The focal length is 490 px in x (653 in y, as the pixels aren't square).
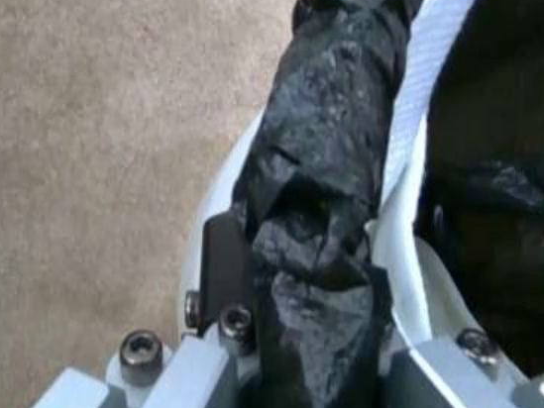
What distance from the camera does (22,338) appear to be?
0.391 metres

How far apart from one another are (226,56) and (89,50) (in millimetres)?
156

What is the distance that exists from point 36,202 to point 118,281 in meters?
0.096

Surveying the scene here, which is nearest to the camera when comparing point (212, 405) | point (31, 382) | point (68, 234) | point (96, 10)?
point (212, 405)

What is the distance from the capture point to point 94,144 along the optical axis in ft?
1.552

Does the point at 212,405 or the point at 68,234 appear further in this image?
the point at 68,234

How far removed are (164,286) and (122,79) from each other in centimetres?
18.1

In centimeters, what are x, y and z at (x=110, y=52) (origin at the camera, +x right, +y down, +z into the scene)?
(-17.8, -12.4, 51.6)

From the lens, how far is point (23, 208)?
42.7 cm

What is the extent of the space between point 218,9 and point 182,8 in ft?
0.148

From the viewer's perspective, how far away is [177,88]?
532mm

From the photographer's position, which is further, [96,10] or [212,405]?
[96,10]

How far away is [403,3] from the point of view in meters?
0.132

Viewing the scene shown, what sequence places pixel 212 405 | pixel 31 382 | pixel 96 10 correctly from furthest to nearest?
1. pixel 96 10
2. pixel 31 382
3. pixel 212 405

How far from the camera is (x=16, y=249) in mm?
413

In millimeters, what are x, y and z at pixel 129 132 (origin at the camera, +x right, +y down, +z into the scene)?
(-150, -56, 493)

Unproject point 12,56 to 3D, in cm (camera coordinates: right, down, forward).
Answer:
(-26.7, -11.4, 47.3)

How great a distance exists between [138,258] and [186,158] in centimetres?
10.0

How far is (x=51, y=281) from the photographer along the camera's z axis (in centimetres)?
41.5

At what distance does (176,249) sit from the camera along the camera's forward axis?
469 millimetres

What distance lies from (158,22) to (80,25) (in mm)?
87

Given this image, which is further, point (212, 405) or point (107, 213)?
point (107, 213)

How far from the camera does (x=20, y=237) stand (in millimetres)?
418
